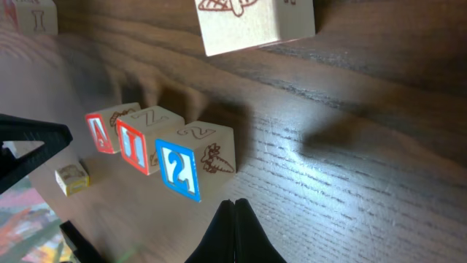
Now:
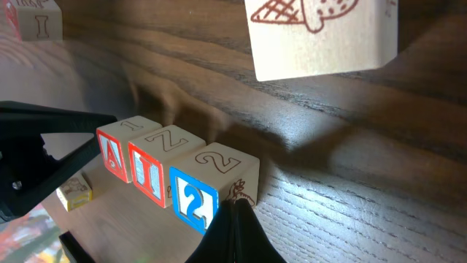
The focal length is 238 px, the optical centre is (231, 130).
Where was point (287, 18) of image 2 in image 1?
[221, 6]
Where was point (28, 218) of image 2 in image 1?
[29, 212]
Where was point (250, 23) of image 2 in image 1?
[198, 11]
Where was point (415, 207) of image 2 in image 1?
[341, 158]
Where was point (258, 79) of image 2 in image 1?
[207, 54]
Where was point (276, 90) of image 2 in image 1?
[236, 69]
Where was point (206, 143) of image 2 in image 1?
[185, 120]
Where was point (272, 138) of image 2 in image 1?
[235, 110]
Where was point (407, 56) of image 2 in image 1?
[324, 35]
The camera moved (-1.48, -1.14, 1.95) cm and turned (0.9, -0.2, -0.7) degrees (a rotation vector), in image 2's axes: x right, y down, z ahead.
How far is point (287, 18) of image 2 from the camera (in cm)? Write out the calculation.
In image 1: (221, 6)
Lens distortion: small
Without the rotation = (221, 6) rotated by (-0.9, 0.2, 0.7) degrees = (223, 11)
Parallax in x = 223 - 287 = -64 px
Pixels from centre = 223 - 231 = -8 px
Depth = (focal length * move right - pixels from centre * move ahead) / parallax = (238 * (-1.48) - (-8) * 1.95) / (-64) = (-352.24 - (-15.6)) / (-64) = -336.64 / (-64) = 5.3 cm
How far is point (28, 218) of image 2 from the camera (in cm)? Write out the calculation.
In image 1: (29, 212)
Lens distortion: small
Without the rotation = (29, 212) rotated by (-0.9, 0.2, 0.7) degrees = (28, 213)
Parallax in y = 213 - 218 = -5 px, too small to triangulate
Depth: about 89.9 cm
